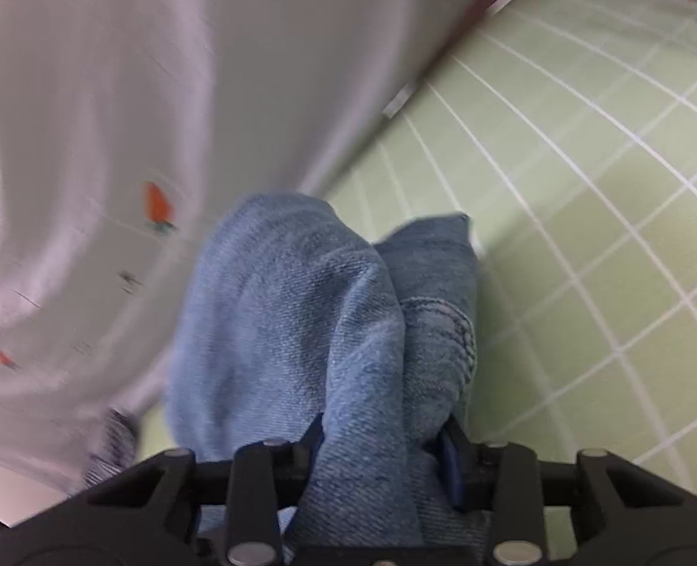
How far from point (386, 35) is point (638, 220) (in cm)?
29.7

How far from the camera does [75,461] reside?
88.7 centimetres

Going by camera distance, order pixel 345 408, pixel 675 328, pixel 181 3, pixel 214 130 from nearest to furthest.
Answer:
pixel 345 408 < pixel 675 328 < pixel 181 3 < pixel 214 130

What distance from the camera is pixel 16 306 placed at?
0.55m

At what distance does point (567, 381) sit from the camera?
0.599ft

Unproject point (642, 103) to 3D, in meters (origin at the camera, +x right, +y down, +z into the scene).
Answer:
(0.165, -0.108, 0.206)

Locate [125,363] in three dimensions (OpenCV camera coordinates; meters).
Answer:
(-0.376, 0.128, 0.687)

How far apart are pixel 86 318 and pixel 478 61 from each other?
0.61m

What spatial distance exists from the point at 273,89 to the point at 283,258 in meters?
0.31

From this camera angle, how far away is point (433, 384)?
11.7 cm

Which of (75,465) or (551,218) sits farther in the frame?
(75,465)

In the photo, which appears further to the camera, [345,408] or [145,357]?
[145,357]

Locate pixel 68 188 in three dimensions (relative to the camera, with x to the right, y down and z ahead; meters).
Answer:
(-0.316, -0.110, 0.433)

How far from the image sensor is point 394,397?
4.15 inches

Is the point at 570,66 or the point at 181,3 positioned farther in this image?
the point at 181,3

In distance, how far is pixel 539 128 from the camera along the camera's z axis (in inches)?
10.67

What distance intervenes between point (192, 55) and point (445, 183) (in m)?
0.26

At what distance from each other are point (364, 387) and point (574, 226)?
0.17 m

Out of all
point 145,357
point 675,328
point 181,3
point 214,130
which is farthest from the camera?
point 145,357

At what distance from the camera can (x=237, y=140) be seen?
1.432ft

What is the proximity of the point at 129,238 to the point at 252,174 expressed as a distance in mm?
180

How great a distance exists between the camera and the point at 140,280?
0.56 meters

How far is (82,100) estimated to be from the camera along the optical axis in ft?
1.20
